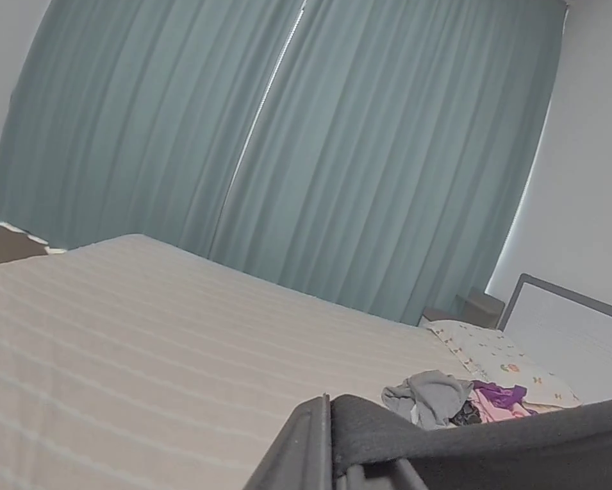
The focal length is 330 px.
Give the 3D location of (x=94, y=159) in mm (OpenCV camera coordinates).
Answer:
(-1253, -493, 1747)

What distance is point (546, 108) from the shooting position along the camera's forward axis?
1759 mm

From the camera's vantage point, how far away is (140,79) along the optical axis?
168.1cm

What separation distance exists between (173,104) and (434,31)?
1590 millimetres

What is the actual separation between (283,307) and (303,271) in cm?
63.2

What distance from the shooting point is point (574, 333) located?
1144 millimetres

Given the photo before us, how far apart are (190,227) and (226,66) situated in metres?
0.921

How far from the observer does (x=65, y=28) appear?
5.241 feet

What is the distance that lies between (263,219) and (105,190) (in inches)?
37.74

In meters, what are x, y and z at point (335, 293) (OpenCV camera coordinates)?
(0.171, 0.283, 1.919)

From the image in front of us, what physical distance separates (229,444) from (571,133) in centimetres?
217.7

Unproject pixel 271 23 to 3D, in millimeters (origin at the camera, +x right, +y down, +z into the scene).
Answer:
(-214, -1247, 1654)

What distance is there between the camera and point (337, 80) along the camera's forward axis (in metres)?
1.723

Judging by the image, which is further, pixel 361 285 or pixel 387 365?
pixel 361 285

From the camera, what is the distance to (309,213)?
184.1 cm

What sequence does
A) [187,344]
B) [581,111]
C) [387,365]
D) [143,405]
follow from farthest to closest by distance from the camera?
1. [581,111]
2. [387,365]
3. [187,344]
4. [143,405]

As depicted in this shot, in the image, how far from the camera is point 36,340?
53.2cm

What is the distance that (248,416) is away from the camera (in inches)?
23.16

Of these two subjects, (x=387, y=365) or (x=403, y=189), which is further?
(x=403, y=189)

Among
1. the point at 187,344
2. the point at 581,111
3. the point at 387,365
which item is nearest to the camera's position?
the point at 187,344

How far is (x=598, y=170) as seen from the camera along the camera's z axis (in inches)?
49.57

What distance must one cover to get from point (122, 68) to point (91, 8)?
1.713ft

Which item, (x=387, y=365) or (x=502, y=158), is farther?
(x=502, y=158)
